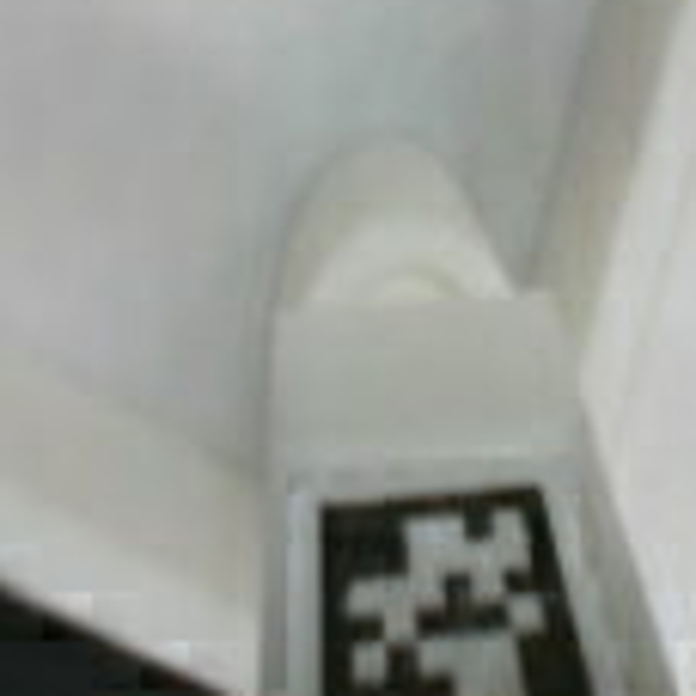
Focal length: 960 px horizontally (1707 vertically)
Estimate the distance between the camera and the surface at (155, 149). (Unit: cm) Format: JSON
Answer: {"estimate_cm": 14.0}
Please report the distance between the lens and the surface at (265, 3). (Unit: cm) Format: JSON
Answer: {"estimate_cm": 13.8}
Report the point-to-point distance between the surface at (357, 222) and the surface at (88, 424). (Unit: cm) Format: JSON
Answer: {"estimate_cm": 4.3}
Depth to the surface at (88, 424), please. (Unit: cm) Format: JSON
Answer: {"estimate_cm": 13.9}
